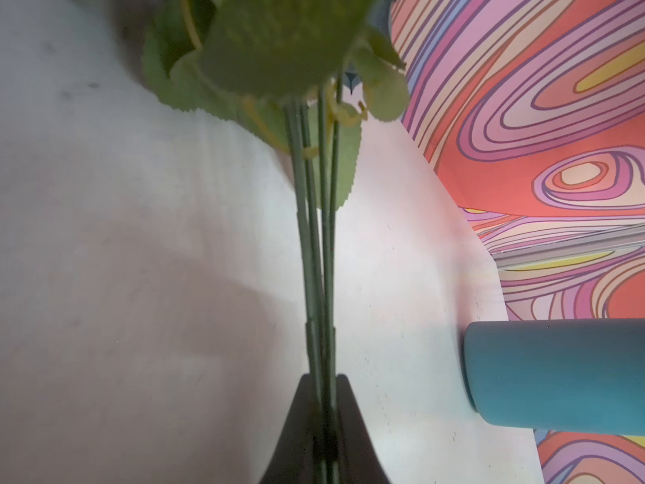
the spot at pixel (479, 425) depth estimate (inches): 11.5
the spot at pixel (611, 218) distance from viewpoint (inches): 22.1
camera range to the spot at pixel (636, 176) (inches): 17.9
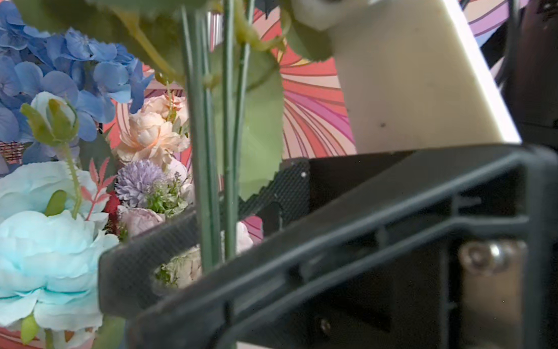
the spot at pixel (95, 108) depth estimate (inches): 9.2
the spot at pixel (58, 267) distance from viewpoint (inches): 5.2
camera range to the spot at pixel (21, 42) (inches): 8.2
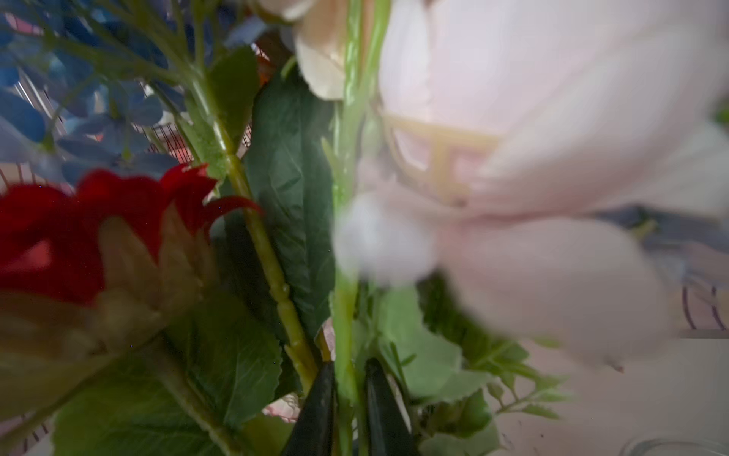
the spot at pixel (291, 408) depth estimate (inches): 4.6
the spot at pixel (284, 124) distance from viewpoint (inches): 3.4
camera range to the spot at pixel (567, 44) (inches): 1.6
